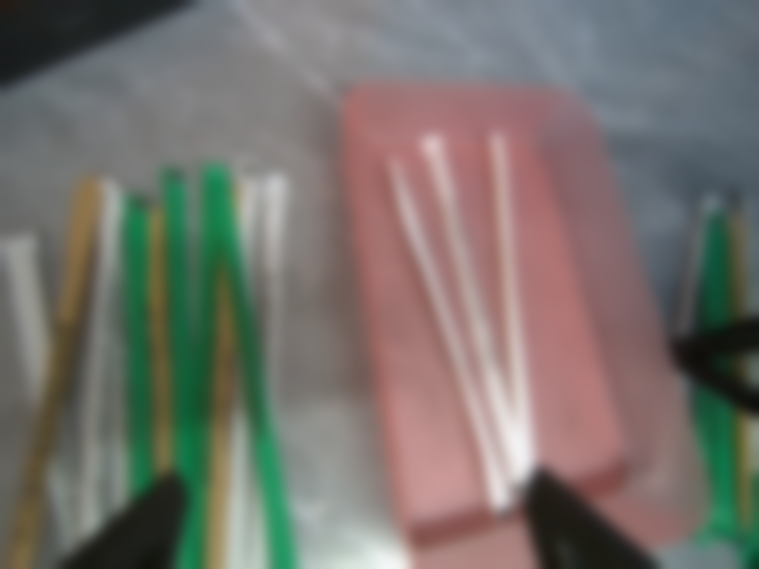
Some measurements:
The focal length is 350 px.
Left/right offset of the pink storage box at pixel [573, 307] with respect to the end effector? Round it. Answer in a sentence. Seen from the wrist camera, the pink storage box at pixel [573, 307] is offset from the fingertips by 16 centimetres to the right.
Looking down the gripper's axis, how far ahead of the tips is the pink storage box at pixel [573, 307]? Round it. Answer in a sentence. The pink storage box at pixel [573, 307] lies ahead of the gripper tips, along the gripper axis, by 16 centimetres.
